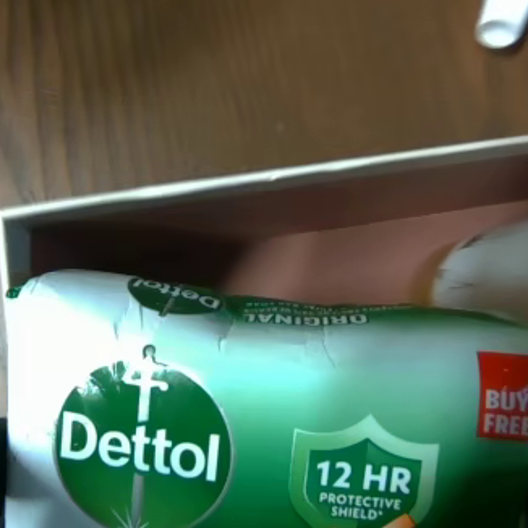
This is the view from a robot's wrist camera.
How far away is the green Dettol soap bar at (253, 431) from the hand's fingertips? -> 0.9 inches
